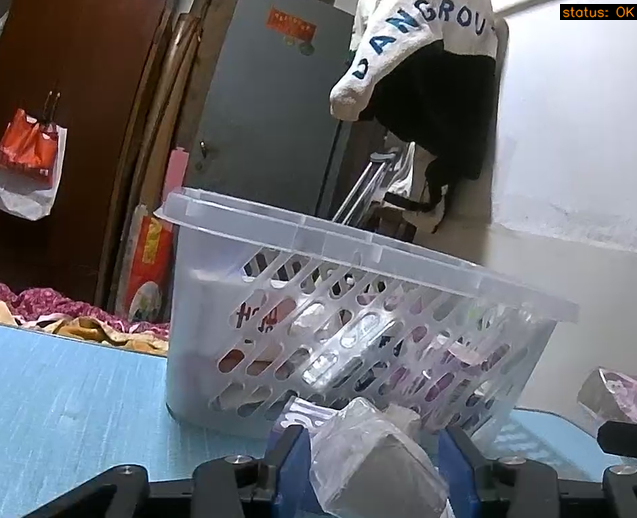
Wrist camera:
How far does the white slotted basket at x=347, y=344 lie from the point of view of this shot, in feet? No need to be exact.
about 1 foot
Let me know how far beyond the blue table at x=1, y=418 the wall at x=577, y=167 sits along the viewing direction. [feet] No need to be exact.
about 3 feet
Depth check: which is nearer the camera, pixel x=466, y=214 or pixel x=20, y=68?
pixel x=466, y=214
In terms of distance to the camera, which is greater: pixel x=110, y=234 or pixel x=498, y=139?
pixel x=110, y=234
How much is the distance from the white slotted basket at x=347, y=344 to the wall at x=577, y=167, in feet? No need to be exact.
about 3 feet
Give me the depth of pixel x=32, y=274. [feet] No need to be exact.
about 7 feet
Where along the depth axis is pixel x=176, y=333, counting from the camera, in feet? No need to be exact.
about 1 foot
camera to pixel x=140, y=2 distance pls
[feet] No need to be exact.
about 7 feet
